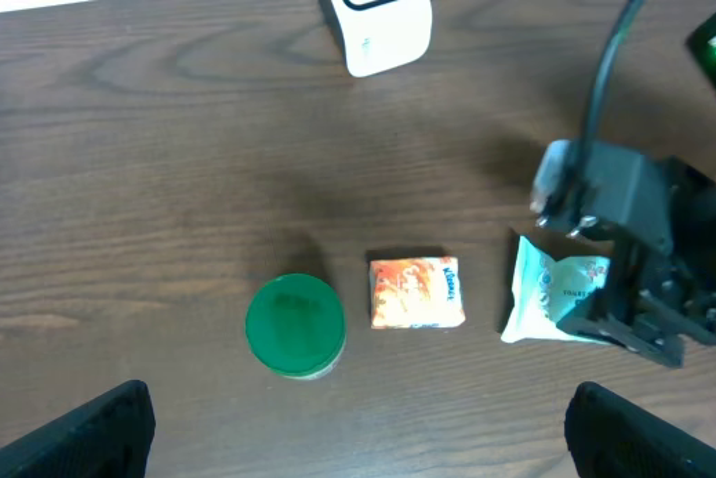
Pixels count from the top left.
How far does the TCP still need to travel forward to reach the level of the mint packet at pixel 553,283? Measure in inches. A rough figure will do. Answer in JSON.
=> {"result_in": 10}
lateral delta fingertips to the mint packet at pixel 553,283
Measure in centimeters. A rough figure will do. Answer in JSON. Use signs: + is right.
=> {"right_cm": 16}
